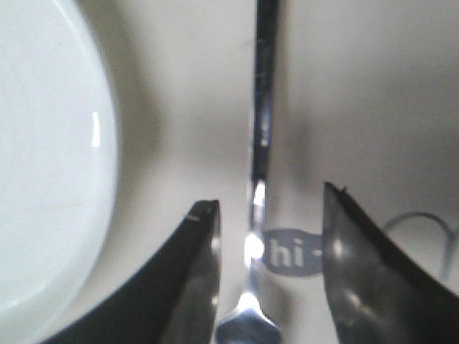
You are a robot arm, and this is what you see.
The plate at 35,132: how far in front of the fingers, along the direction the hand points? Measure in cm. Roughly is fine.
6 centimeters

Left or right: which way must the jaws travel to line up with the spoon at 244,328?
left

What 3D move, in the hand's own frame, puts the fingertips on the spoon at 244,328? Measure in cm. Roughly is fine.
1 centimeter left, 6 centimeters down and 3 centimeters forward

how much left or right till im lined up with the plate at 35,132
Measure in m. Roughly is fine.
0.09 meters left

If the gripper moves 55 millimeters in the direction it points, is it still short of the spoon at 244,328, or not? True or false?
false

